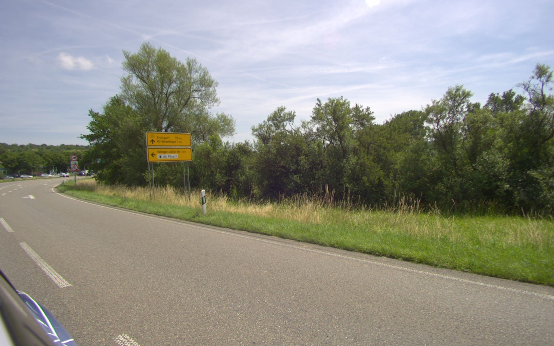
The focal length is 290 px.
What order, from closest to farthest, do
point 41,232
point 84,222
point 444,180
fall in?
point 41,232 < point 84,222 < point 444,180

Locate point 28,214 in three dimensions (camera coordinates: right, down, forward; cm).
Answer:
(-1021, 167, 1169)

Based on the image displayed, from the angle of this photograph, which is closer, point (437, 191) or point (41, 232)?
point (41, 232)

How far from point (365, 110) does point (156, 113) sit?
20.6m

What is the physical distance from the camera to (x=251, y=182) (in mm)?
20769

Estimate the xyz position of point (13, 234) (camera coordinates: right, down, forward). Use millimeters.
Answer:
(-7079, 1593, 7625)

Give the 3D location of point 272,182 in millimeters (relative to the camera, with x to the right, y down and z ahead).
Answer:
(-295, 621, 19322)

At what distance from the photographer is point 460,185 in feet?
46.5

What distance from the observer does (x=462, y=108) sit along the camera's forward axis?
15603 mm

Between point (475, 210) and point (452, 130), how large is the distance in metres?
4.07

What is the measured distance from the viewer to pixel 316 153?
18.5m

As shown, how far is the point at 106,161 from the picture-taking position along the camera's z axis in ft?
135

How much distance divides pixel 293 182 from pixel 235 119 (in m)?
22.2

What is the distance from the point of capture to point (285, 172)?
745 inches

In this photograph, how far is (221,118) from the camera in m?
37.9

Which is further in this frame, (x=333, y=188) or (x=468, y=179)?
(x=333, y=188)

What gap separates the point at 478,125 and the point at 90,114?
46.3 m

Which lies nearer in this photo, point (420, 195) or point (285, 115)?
point (420, 195)

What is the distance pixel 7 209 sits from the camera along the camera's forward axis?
44.6ft

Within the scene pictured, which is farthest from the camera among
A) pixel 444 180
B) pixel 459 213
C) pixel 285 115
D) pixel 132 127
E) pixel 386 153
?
pixel 132 127

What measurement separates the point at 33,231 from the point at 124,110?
25.7 m

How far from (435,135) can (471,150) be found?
178cm

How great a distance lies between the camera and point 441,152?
14.9 metres
